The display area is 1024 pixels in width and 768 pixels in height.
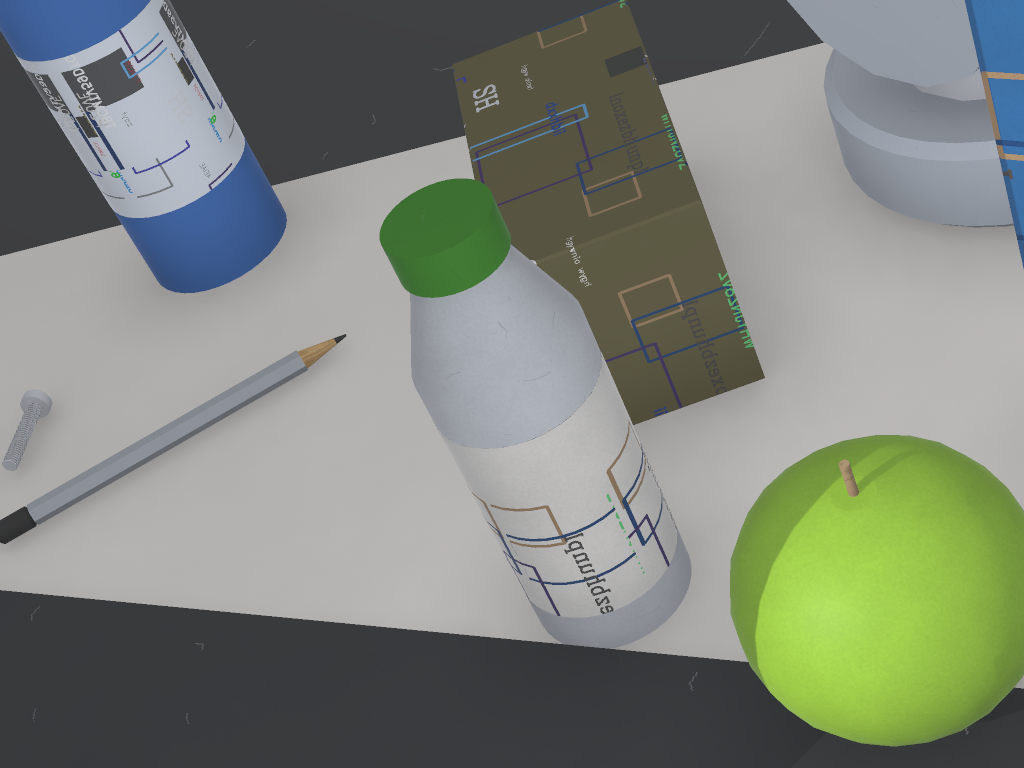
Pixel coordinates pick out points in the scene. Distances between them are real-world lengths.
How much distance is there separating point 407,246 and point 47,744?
22.6 centimetres

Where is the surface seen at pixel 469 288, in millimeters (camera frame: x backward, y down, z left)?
(-440, -23, 10)

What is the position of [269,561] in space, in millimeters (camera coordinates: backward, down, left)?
(-590, 58, 80)

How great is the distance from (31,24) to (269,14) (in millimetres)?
252

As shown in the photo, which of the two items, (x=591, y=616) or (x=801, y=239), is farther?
(x=801, y=239)

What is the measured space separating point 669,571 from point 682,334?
83 millimetres

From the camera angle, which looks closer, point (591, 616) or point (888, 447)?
point (888, 447)

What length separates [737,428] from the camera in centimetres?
55.9

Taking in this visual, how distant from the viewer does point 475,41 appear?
0.885 meters

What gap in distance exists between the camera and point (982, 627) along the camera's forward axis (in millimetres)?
409

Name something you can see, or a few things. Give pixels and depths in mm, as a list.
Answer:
- bolt (33,411): 689 mm
- box (608,205): 538 mm

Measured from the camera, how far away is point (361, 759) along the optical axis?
0.511 metres

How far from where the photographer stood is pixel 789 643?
0.420 metres

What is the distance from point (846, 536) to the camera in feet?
1.362

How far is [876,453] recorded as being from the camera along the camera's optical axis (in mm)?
431

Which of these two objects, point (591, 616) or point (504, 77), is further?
point (504, 77)

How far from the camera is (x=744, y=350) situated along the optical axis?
0.562 m

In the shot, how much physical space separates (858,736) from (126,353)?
1.241ft
